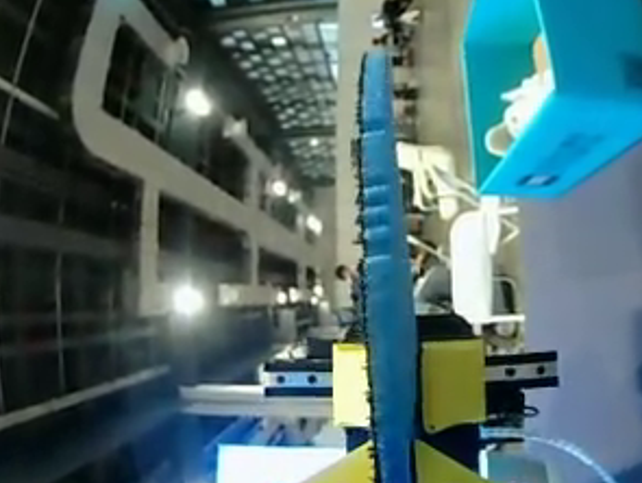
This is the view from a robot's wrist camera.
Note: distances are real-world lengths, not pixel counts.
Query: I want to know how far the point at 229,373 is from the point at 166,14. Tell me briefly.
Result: Around 611 centimeters, point to point.
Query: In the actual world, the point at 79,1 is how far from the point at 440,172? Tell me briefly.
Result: Around 554 centimeters, point to point.
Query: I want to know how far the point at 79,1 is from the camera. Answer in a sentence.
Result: The point at 79,1 sits about 504 centimeters away.
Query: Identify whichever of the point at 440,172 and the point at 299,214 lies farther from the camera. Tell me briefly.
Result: Probably the point at 299,214.
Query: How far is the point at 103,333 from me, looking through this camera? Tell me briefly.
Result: 590 centimeters, roughly.
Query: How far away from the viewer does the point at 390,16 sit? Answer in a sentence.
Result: Its depth is about 670 centimeters.
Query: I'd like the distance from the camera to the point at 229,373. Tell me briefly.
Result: Close to 758 centimeters.
